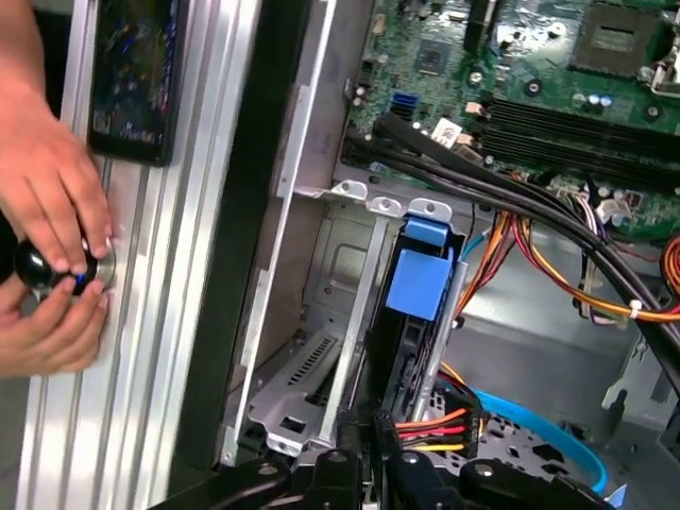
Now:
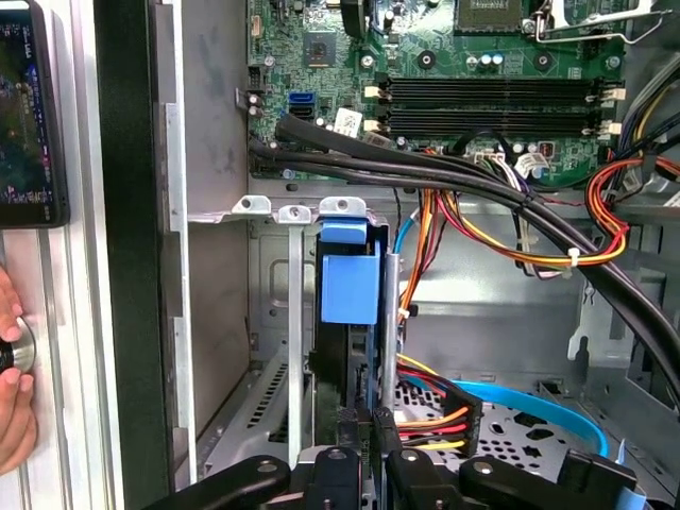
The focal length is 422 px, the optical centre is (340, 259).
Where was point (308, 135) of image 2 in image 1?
[406, 136]
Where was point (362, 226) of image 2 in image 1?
[443, 231]
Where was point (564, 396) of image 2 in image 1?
[587, 442]
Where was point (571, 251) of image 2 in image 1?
[633, 302]
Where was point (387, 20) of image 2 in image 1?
[505, 43]
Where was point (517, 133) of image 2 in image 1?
[607, 177]
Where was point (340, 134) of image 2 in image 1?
[437, 142]
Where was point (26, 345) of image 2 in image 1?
[107, 265]
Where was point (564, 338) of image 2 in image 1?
[602, 386]
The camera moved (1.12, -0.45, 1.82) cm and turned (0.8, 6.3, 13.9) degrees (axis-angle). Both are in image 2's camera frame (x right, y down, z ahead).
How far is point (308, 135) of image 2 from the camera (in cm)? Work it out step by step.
In image 1: (406, 136)
Lens distortion: small
Corrected for the turn = (406, 136) rotated by (-0.8, -6.3, -13.9) degrees = (329, 137)
Disparity in x = 329 - 308 = 21 px
Pixels from centre = 329 - 340 = -11 px
Depth = (focal length * move right - pixels from centre * move ahead) / disparity = (422 * 1.12 - (-11) * 1.82) / 21 = (472.64 - (-20.02)) / 21 = 492.66 / 21 = 23.5 cm
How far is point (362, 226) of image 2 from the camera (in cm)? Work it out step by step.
In image 1: (443, 231)
Lens distortion: small
Corrected for the turn = (443, 231) rotated by (-0.8, -6.3, -13.9) degrees = (387, 219)
Disparity in x = 387 - 362 = 25 px
Pixels from centre = 387 - 340 = 47 px
Depth = (focal length * move right - pixels from centre * move ahead) / disparity = (422 * 1.12 - 47 * 1.82) / 25 = (472.64 - 85.54) / 25 = 387.1 / 25 = 15.5 cm
